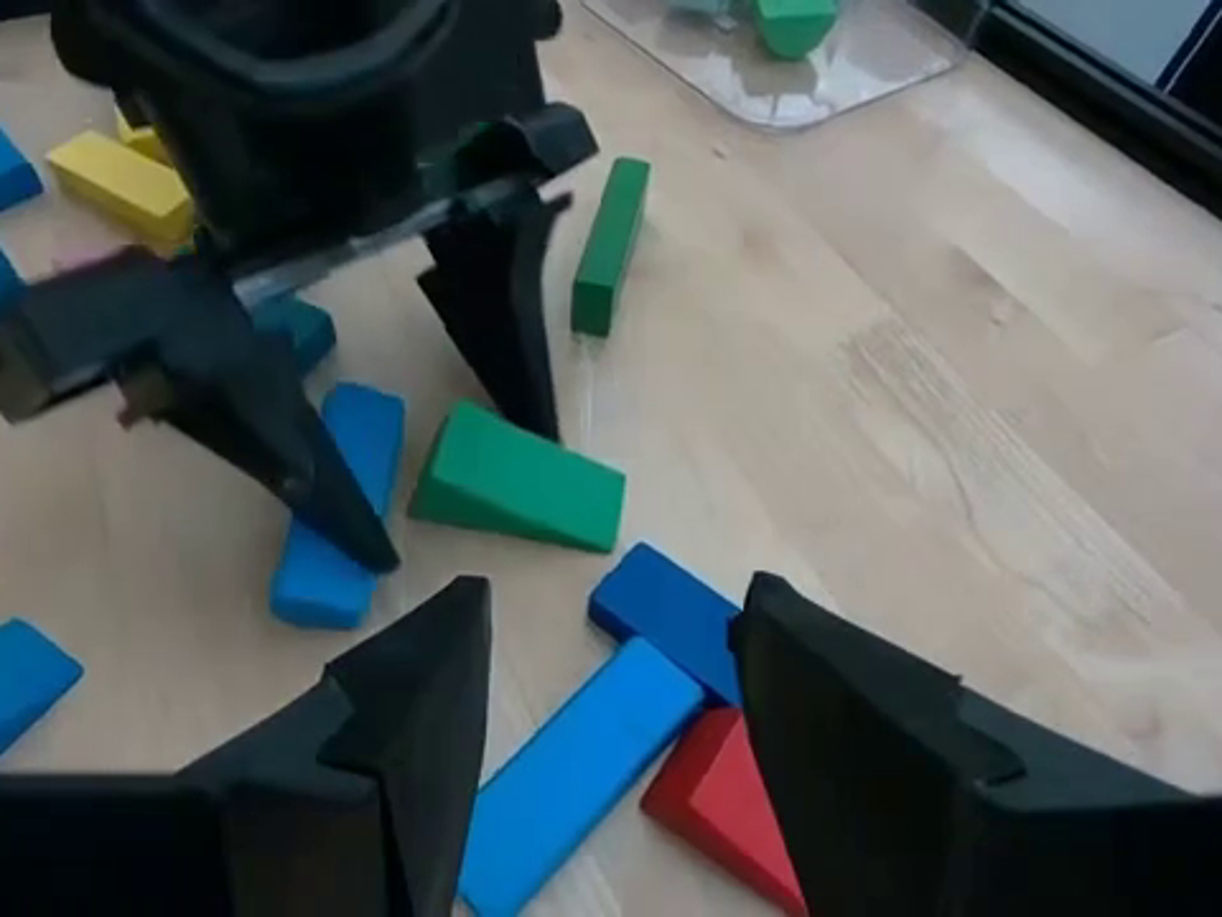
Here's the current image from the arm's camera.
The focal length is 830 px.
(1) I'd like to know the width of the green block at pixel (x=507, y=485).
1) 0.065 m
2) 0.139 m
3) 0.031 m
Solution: 3
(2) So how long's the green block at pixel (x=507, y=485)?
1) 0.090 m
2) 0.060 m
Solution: 2
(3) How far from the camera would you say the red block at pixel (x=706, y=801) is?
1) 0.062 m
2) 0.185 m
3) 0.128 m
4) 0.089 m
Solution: 2
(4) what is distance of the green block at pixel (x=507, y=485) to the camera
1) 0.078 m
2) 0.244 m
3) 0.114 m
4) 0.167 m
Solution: 2
